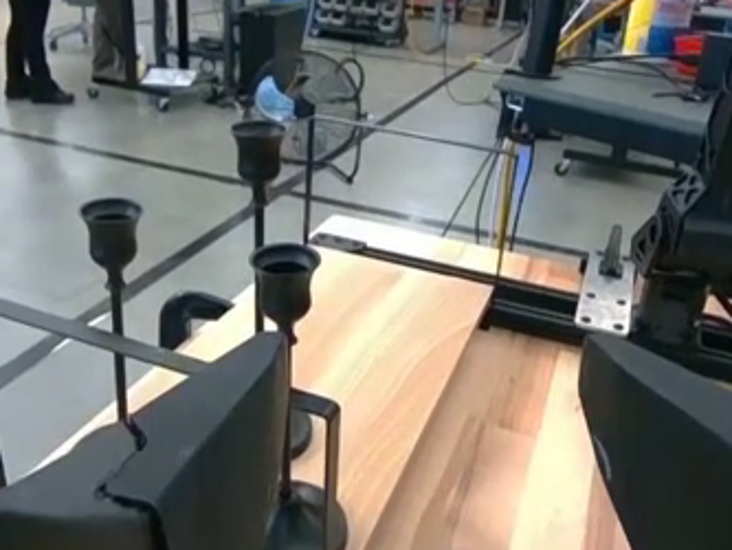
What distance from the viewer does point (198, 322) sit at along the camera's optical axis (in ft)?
3.163

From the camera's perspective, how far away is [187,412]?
0.078m

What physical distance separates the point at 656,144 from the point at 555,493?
0.688 meters

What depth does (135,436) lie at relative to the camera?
72 mm

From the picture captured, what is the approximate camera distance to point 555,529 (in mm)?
623

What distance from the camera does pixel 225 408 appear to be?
0.257ft

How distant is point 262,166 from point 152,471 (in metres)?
0.447

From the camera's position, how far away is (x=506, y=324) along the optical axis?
91.6 cm

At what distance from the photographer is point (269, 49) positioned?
11.545ft

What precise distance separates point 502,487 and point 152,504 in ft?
2.125

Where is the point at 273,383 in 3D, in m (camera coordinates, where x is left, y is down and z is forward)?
(0.012, 0.014, 0.094)

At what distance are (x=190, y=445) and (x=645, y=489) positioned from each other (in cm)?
5.5

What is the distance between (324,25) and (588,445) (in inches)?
181.62

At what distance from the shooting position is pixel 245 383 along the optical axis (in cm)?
8.6

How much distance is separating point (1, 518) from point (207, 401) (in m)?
0.042

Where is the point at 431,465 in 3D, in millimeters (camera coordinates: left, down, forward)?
(-63, 180, 688)

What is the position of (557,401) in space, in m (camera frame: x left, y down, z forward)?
(-0.212, 0.139, 0.794)

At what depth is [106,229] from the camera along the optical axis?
1.480ft
